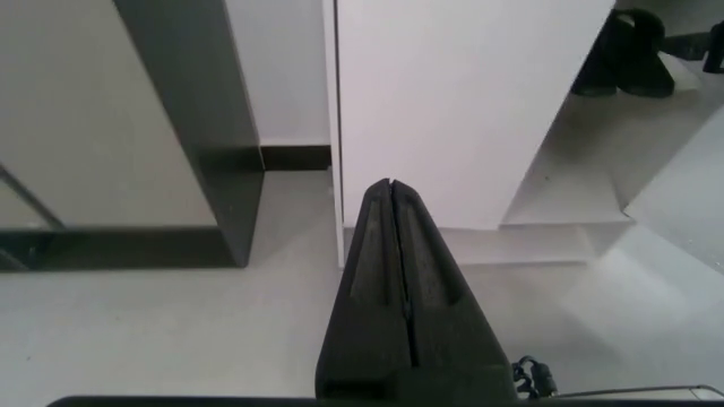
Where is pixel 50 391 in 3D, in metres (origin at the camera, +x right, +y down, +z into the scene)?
(-0.457, 0.272, 0.547)

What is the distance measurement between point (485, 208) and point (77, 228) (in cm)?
61.1

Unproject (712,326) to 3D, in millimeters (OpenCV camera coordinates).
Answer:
(596, 200, 620)

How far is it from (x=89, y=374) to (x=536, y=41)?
0.737m

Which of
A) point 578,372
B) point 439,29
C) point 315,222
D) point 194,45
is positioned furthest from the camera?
point 315,222

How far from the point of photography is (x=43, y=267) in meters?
0.643

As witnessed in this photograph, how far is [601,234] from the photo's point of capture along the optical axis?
0.665m

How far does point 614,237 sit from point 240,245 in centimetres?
64.6

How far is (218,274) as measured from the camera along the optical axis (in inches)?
26.09

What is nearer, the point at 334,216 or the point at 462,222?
the point at 462,222

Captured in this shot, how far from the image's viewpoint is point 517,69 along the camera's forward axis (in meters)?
0.365

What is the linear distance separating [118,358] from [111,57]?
18.17 inches

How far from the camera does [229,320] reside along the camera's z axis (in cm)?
61.3

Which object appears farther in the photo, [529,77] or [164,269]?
[164,269]

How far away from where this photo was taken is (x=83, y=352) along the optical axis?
58.1cm

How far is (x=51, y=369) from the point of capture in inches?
22.28

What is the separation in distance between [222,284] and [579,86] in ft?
2.025

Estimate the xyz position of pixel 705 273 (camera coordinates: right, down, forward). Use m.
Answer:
(0.645, 0.121, 0.684)

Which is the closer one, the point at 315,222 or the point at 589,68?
the point at 589,68

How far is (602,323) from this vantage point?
622mm

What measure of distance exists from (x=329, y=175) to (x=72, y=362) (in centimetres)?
54.5

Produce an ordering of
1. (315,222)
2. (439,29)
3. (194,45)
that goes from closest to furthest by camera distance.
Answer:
(439,29)
(194,45)
(315,222)

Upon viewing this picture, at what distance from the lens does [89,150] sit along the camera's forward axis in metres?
0.442
